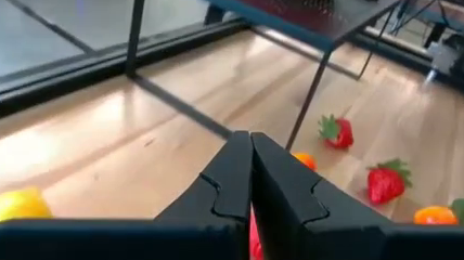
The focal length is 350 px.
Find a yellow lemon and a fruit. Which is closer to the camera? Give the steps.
Yellow lemon: at (20, 204), depth ≈ 21.1 cm
Fruit: at (388, 176), depth ≈ 33.3 cm
Depths: 21.1 < 33.3
Answer: yellow lemon
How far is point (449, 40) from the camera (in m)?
0.797
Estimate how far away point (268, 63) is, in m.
0.564
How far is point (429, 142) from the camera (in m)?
0.463
